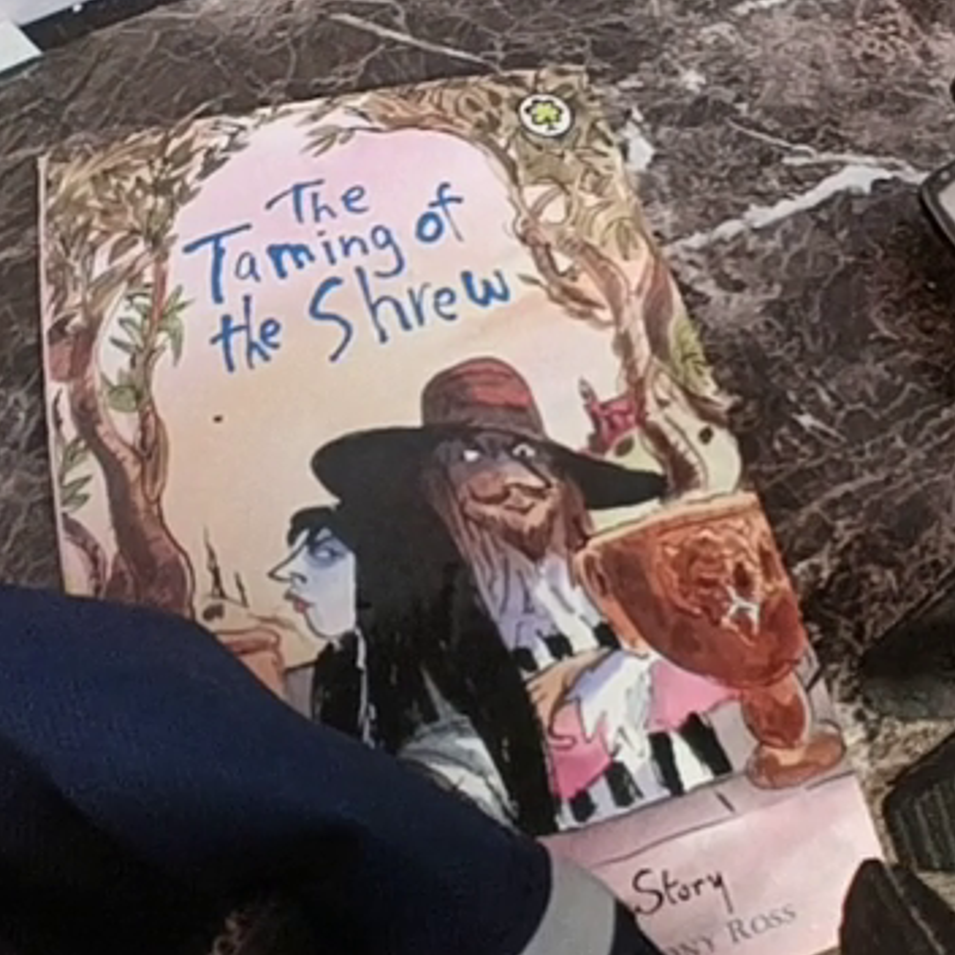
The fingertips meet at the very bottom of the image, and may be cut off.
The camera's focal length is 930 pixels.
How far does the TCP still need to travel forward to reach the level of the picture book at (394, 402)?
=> 0.098 meters
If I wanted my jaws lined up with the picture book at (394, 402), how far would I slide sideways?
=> 0.034 meters to the left
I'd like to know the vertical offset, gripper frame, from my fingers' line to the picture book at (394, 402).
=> 0.022 meters up
